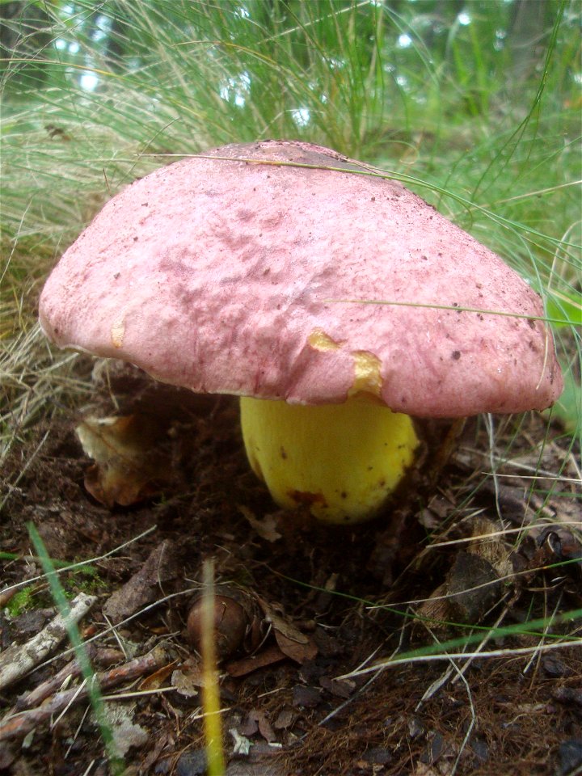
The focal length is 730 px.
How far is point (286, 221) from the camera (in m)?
0.149
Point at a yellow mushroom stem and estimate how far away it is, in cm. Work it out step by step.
Pixel: (328, 454)
Endpoints: (244, 440), (407, 466)
Size in the image = sqrt((407 - 244)^2 + (466 - 440)^2) = 165 px
Physical size ≈ 4.2 cm
Distance = focal length * physical size / size in the image = 730 * 4.2 / 165 = 18.6 cm
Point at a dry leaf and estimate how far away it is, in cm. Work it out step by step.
Pixel: (121, 458)
Endpoints: (108, 417), (135, 502)
Size in the image = sqrt((135 - 108)^2 + (502 - 417)^2) = 89 px
Physical size ≈ 2.6 cm
Distance = focal length * physical size / size in the image = 730 * 2.6 / 89 = 21.3 cm
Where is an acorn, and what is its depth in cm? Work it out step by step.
Pixel: (228, 622)
Endpoints: (186, 626), (260, 620)
Size in the image = sqrt((260 - 186)^2 + (626 - 620)^2) = 74 px
Physical size ≈ 1.7 cm
Distance = focal length * physical size / size in the image = 730 * 1.7 / 74 = 16.8 cm
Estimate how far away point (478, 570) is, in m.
0.172
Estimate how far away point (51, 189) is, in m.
0.245
